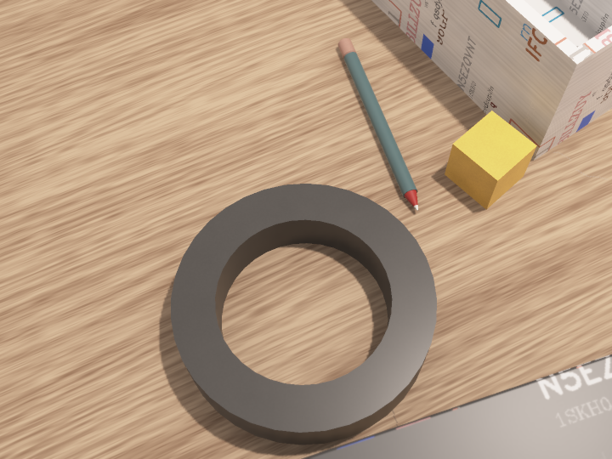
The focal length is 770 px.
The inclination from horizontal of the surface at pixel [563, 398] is 0°.
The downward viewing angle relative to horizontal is 63°.
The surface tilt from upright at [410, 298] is 90°.
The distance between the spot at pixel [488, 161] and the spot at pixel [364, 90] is 82 mm.
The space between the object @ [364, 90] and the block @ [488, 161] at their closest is 18 mm.
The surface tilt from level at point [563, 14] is 0°.
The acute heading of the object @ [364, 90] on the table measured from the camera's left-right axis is 72°.
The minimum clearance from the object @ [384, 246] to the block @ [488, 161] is 46 mm.
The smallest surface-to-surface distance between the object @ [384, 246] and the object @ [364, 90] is 19 mm.
